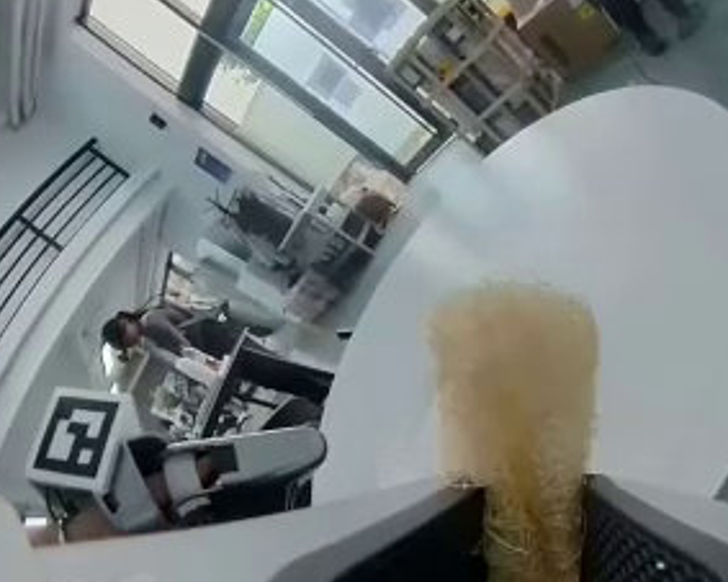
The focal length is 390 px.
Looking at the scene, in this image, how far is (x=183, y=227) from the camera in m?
6.292

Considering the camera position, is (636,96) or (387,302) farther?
(387,302)

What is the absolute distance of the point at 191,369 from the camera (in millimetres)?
2010

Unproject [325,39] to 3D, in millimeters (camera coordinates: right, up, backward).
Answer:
(-563, 2527, -3844)

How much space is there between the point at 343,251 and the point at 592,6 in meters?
3.347

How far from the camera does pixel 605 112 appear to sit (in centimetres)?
27.6

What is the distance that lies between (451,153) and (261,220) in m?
2.493

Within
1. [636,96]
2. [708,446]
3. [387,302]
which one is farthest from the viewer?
[387,302]

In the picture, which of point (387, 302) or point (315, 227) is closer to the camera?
point (387, 302)

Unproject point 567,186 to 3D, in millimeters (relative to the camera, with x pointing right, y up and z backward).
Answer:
(158, 88, -279)

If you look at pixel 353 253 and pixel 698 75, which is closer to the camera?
pixel 698 75

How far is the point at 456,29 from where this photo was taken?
6.398ft

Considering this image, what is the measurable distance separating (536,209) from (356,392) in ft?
0.934

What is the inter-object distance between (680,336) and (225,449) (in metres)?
0.280

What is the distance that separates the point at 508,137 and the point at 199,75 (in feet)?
13.687

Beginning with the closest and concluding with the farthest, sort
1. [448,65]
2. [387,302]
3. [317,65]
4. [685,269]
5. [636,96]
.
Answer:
1. [685,269]
2. [636,96]
3. [387,302]
4. [448,65]
5. [317,65]

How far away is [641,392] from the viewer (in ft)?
0.462

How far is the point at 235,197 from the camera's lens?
5.124 meters

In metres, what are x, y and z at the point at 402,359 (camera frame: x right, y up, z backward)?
(0.037, -0.069, -0.399)

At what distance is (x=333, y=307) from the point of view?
14.556 ft

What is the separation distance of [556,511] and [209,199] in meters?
6.085

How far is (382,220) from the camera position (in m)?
4.389

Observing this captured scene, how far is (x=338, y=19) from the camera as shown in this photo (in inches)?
145.47
